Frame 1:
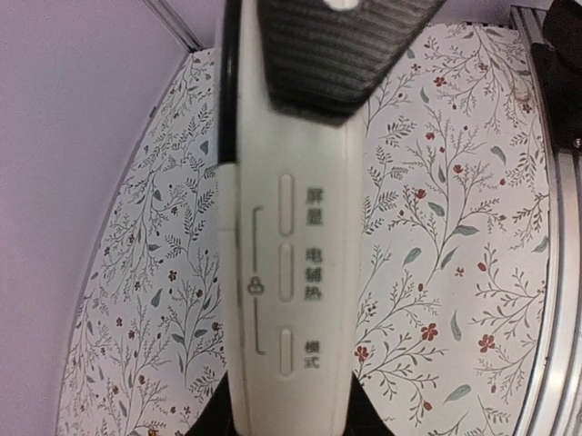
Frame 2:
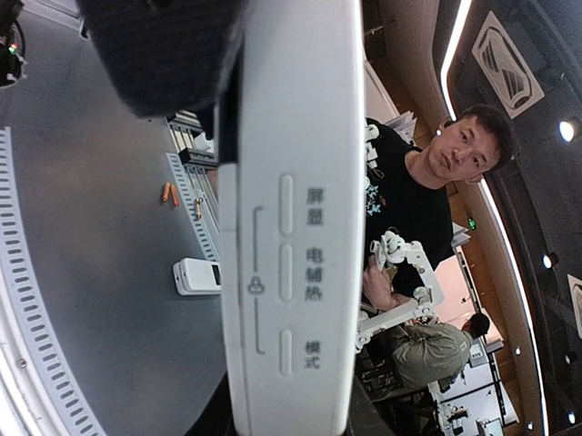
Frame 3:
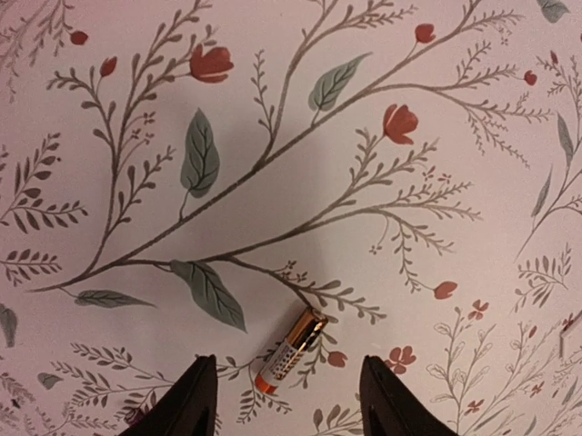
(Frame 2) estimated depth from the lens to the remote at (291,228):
5.0 centimeters
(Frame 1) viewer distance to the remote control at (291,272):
5.1 centimeters
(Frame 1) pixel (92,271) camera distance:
51.6 centimeters
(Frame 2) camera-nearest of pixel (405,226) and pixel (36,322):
Pixel (36,322)
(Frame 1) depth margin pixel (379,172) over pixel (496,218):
7.6 centimeters
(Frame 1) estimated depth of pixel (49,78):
41.4 centimeters
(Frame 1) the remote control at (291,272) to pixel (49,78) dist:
62.3 centimeters
